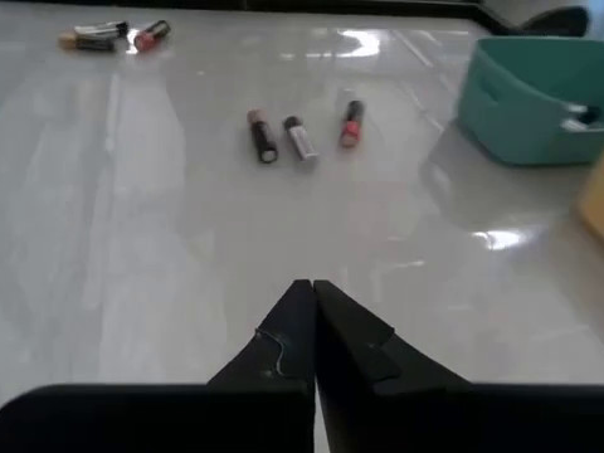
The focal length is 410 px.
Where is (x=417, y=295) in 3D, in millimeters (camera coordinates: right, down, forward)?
(60, 36, 220)

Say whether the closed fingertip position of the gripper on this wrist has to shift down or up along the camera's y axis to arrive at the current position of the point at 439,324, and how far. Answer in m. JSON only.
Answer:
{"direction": "down", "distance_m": 0.030}

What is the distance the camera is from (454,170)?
12.06 inches

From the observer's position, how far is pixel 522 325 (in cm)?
21.7

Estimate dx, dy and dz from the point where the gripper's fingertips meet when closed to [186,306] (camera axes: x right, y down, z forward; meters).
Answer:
(-0.058, 0.019, 0.084)

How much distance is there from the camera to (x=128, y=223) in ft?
0.734

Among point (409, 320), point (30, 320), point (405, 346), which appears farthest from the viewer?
point (409, 320)

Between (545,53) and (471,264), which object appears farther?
(545,53)

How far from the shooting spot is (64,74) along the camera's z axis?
12.85 inches

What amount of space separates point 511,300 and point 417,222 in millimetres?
68

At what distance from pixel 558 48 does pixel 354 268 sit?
28.8 centimetres

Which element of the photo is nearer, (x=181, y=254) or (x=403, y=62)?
(x=181, y=254)

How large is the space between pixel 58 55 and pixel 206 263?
0.901 feet

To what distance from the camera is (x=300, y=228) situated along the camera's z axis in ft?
0.793

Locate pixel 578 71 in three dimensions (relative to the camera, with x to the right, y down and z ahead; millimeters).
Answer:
(241, -136, 374)

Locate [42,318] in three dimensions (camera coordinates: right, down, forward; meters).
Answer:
(-0.119, 0.042, 0.176)

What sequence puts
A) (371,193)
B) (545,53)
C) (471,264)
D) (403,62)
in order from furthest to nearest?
(403,62) → (545,53) → (371,193) → (471,264)

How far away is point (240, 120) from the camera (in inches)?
12.38

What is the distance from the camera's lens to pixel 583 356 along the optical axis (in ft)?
0.685

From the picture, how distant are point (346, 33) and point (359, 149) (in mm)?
227

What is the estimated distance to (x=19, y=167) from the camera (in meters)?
0.242

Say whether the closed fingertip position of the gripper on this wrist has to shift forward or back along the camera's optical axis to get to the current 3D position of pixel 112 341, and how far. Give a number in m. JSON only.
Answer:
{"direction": "forward", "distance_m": 0.065}

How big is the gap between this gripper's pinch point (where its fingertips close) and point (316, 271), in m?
0.112

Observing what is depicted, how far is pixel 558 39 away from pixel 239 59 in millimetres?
274

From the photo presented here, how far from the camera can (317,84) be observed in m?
0.371

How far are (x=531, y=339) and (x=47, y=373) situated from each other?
8.95 inches
